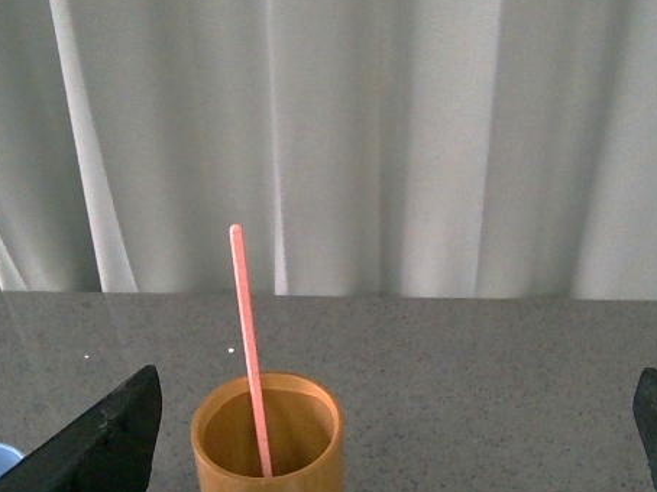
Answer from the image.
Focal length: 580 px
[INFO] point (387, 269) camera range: 652 mm
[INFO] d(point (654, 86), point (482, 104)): 157 mm
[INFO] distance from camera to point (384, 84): 546 mm
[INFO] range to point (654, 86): 517 mm
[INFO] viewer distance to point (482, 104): 524 mm
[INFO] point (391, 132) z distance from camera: 571 mm
